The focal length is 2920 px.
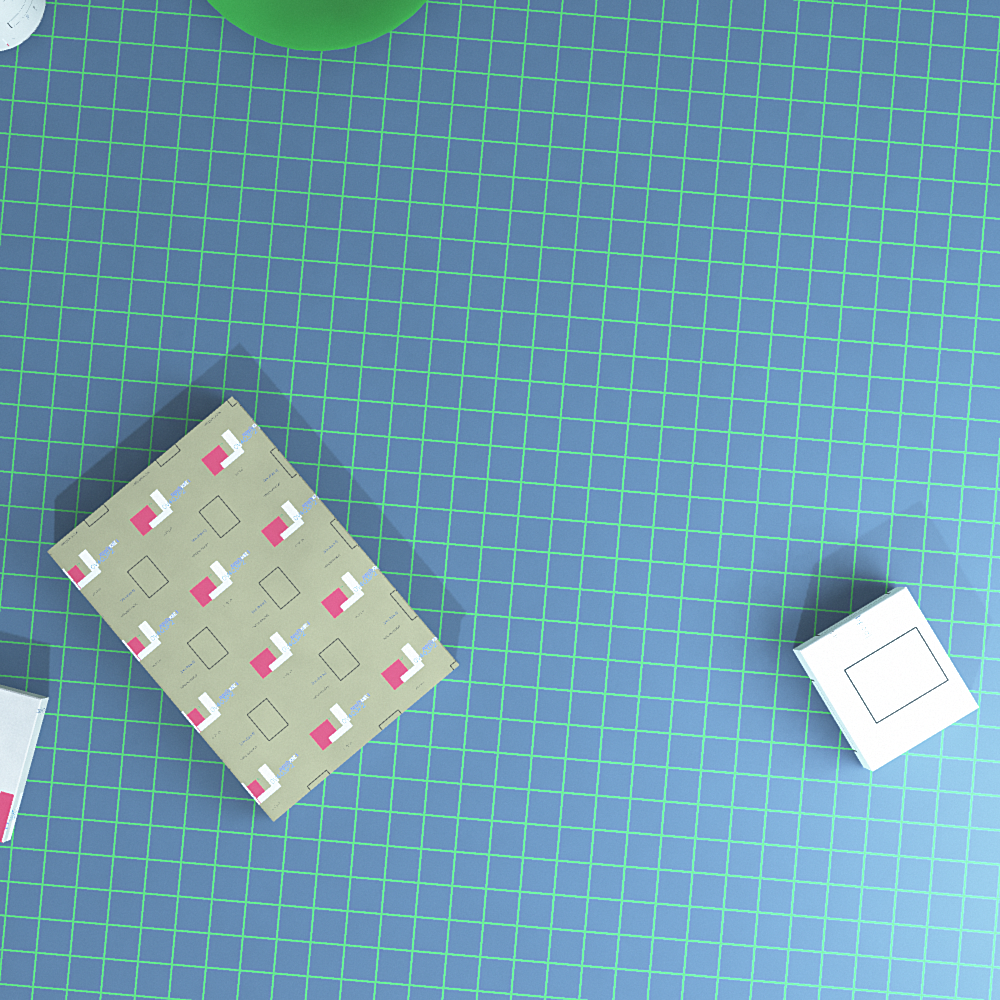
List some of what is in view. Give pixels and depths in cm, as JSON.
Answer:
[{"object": "book", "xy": [253, 608], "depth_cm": 169.3}]

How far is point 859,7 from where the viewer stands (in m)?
1.731

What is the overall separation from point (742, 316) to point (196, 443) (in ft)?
1.080

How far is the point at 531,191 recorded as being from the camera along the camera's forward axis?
1.727m

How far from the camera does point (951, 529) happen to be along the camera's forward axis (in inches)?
67.72

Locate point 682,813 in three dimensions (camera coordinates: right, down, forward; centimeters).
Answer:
(10.7, 18.4, 171.4)

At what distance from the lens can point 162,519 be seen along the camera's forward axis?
1.694 metres

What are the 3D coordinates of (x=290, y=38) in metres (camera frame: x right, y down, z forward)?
(-0.123, -0.271, 1.713)

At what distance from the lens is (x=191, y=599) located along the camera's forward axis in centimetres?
169.3

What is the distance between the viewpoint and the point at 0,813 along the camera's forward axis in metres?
1.687

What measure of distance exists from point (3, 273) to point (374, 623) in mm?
303

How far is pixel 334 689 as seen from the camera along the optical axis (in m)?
1.691

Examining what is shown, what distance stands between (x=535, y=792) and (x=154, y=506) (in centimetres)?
27.8

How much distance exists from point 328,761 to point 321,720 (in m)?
0.024

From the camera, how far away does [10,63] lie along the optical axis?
5.677 ft
